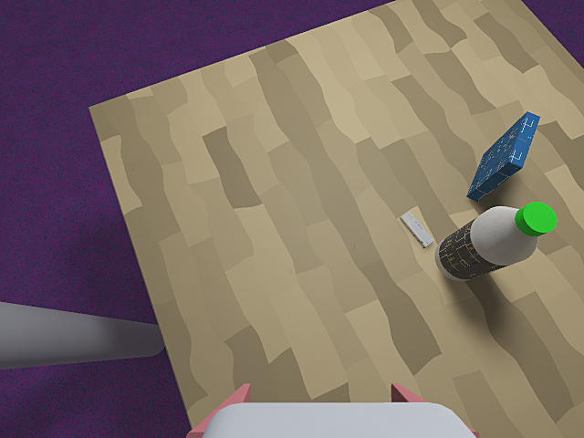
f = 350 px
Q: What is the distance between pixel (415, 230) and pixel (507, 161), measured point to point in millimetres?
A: 137
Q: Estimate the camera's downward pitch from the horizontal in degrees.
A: 71
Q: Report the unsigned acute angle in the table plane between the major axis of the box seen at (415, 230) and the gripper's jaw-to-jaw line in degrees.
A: 56
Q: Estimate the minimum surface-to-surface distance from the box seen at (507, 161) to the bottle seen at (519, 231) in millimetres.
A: 62
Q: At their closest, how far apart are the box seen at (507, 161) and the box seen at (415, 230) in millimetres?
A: 86
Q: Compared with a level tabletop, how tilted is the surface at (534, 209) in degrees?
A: 0
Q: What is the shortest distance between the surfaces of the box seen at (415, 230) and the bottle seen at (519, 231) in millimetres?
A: 8
